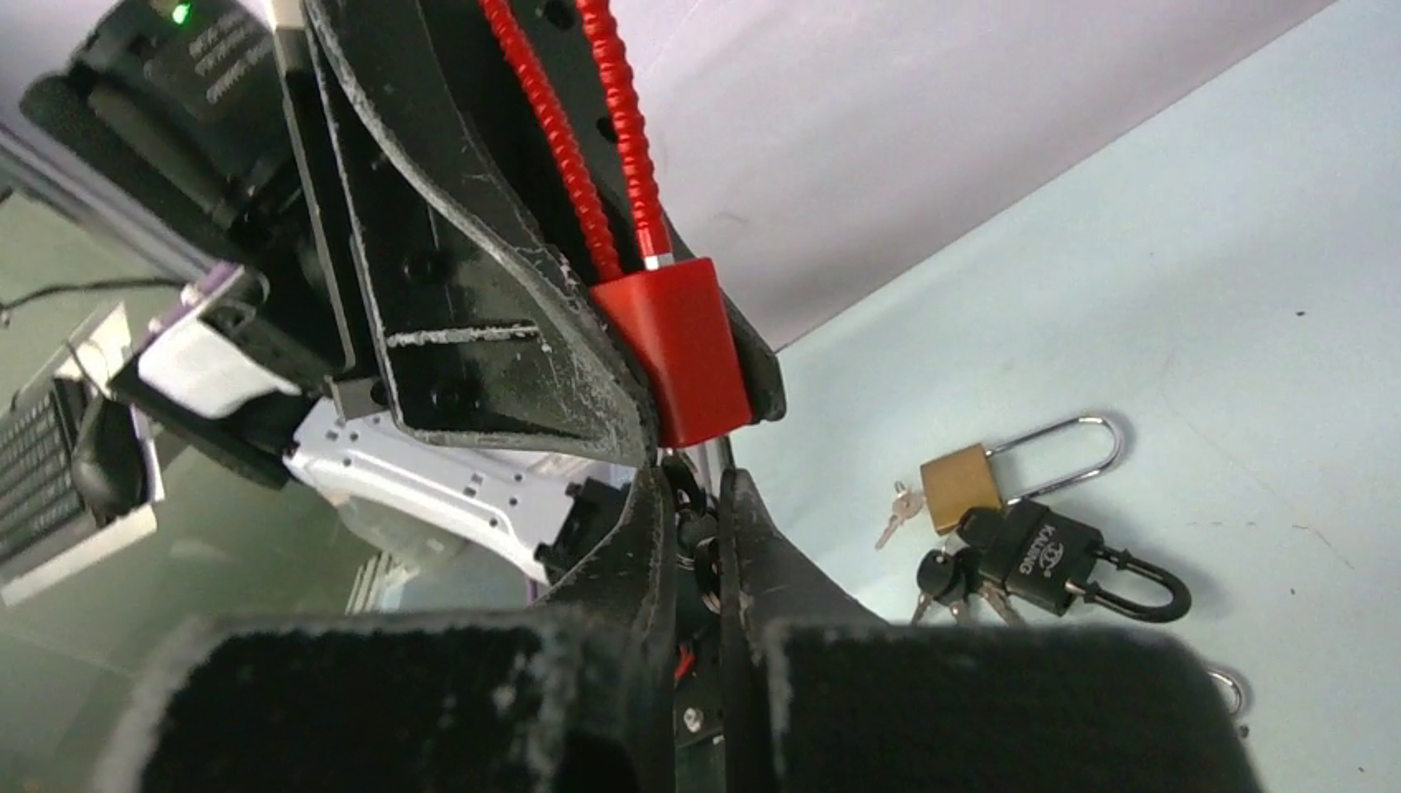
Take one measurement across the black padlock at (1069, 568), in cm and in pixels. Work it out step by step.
Physical size ≈ 12.4 cm
Opposite edges: (962, 522), (1180, 617)
Size in pixels = √((1180 − 962)² + (617 − 522)²) = 238 px
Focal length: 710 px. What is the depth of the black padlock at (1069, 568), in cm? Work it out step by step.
Distance from the camera = focal length × physical size ÷ size in pixels = 710 × 12.4 ÷ 238 = 37.0 cm
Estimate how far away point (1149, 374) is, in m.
0.455
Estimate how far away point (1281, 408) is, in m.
0.394
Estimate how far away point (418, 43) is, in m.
0.148
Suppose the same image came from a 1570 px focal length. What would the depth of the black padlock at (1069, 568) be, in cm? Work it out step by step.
Distance from the camera = focal length × physical size ÷ size in pixels = 1570 × 12.4 ÷ 238 = 81.8 cm
